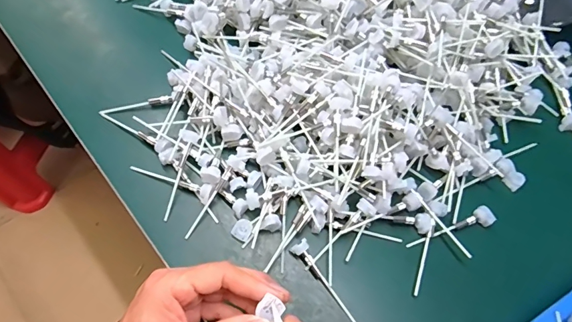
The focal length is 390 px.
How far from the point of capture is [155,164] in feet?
1.333

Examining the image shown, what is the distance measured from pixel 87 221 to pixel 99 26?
0.817 m

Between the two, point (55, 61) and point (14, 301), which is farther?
point (14, 301)

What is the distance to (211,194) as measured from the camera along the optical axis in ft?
1.199

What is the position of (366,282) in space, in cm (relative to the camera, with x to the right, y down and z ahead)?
(7.3, 10.9, 35.1)

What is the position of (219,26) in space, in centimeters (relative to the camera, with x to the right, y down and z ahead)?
(-7.5, -15.1, 44.6)

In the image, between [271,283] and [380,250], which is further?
[380,250]

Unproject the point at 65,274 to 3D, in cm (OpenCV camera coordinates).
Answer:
(-61.6, 31.6, 108.9)

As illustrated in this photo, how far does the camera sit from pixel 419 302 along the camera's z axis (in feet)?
1.121

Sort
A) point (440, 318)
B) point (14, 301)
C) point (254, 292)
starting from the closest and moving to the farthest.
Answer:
point (254, 292), point (440, 318), point (14, 301)

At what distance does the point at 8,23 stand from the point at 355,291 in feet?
1.548

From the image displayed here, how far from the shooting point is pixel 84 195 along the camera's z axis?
44.88 inches

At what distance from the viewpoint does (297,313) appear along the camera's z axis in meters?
0.337

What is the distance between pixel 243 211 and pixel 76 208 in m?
0.961

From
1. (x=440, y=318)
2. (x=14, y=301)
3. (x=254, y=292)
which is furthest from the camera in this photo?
(x=14, y=301)

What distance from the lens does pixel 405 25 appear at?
0.422m

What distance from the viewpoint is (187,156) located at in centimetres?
38.0

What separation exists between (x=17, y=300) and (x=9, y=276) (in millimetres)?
71

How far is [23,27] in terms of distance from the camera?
44.4cm

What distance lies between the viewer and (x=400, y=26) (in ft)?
1.376

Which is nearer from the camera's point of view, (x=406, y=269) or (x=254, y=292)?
(x=254, y=292)

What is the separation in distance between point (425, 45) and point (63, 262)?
43.42 inches

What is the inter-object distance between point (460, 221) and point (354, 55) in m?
0.191
